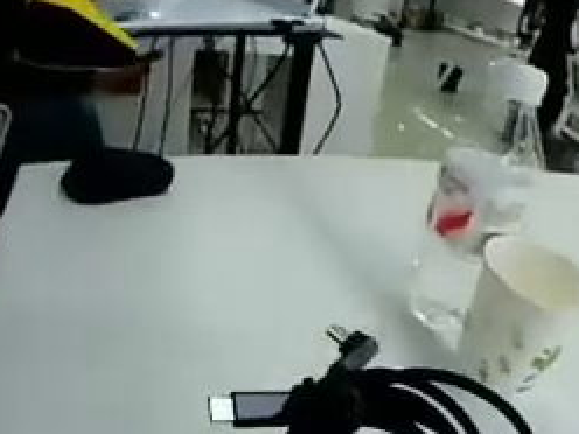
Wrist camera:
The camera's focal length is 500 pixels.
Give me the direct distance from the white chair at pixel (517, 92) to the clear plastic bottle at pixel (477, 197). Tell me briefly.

About 6.5cm.

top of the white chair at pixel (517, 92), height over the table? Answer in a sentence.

Its top is 17.2cm up.

